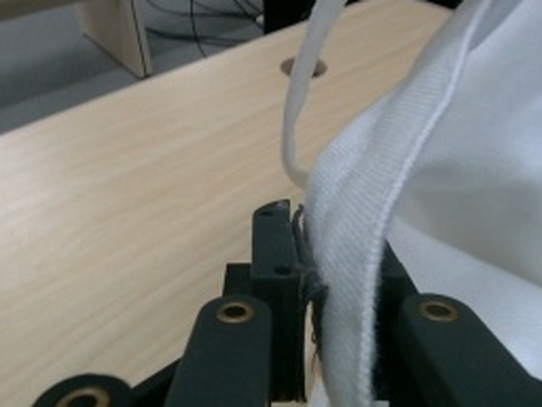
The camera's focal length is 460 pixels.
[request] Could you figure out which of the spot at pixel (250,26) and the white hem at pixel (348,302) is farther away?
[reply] the spot at pixel (250,26)
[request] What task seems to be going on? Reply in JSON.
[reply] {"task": "gripping and handling a piece of white fabric"}
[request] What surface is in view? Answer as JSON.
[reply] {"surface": "light wood-grain tabletop"}
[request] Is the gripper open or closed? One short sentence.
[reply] The gripper is closed on the edge of some white fabric.
